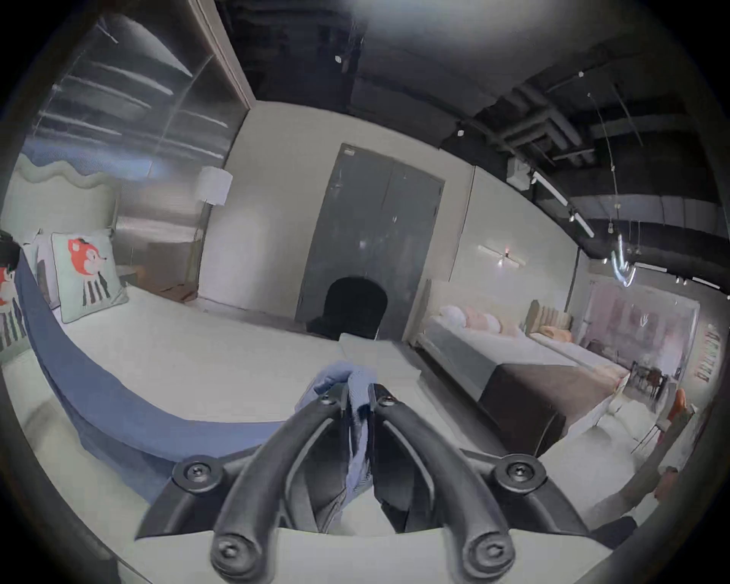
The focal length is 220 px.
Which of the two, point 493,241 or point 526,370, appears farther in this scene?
point 493,241

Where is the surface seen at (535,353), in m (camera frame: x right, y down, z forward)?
(1.885, 0.667, 1.854)

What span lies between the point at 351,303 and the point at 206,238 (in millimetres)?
2045

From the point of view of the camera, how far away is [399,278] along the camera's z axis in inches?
107.89

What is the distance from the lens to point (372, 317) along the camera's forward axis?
5.508 feet

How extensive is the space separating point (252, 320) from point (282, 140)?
2203mm

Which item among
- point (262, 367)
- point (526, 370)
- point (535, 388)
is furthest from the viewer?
point (526, 370)

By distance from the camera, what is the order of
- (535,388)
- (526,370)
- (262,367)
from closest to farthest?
(262,367), (535,388), (526,370)

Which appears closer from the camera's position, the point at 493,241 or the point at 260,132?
the point at 260,132

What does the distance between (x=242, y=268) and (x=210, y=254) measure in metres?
0.487

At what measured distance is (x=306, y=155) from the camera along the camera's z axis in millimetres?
2211

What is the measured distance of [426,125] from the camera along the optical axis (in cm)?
205.2

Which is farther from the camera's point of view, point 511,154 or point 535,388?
point 511,154

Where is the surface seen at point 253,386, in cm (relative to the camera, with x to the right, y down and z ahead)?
(-33.2, 27.7, 55.0)

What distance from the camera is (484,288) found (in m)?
2.962

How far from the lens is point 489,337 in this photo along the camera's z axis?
2128 millimetres

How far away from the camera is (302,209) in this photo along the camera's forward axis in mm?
2338

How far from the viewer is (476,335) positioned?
2.093 m

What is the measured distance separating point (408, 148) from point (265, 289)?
8.384 feet

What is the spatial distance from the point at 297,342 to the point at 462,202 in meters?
2.851

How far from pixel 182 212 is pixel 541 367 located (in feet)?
12.139

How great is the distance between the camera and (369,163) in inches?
93.34

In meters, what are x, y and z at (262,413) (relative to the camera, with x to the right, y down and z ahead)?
(-0.264, 0.310, 0.461)
